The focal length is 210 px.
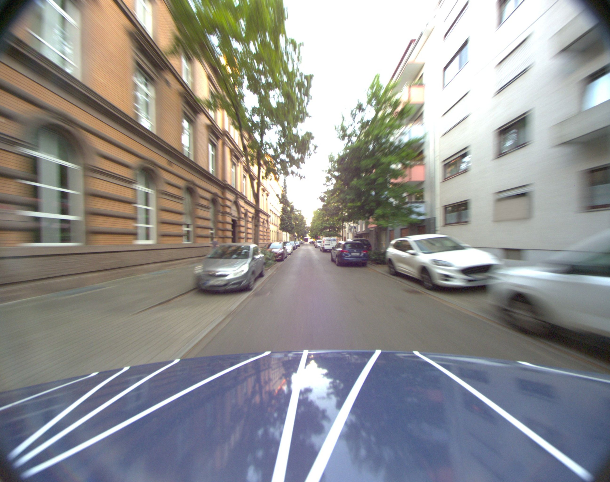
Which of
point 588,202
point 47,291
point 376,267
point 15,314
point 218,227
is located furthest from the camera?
point 218,227

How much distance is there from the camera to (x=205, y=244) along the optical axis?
13.9 metres

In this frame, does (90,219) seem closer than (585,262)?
No

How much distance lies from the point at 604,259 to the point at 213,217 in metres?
17.1

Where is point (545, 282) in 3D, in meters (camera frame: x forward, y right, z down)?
(3.11, 3.48, 0.57)

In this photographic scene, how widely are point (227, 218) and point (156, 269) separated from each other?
27.4 feet

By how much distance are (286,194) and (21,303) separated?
83.9 ft

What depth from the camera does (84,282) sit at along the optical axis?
6302 millimetres

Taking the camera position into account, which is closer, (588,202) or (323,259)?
(588,202)

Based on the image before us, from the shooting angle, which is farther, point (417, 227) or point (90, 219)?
point (417, 227)

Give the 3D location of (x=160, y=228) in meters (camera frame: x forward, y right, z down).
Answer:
(9.74, -6.63, -0.69)

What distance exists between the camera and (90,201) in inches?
258

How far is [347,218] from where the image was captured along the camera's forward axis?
1546 centimetres

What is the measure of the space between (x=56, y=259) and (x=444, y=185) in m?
17.0

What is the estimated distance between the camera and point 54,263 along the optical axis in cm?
557

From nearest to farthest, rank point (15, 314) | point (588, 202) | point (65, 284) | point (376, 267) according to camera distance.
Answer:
point (15, 314) → point (65, 284) → point (588, 202) → point (376, 267)

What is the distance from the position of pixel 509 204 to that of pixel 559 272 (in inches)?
323

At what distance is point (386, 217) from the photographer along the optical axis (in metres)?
12.3

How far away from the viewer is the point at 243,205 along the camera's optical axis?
21.4m

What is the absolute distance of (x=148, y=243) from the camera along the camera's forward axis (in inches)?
373

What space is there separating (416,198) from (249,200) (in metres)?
17.4

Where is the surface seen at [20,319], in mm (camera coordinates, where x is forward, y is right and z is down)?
(4238, -5660, 1501)

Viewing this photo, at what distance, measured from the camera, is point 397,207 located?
45.0 ft
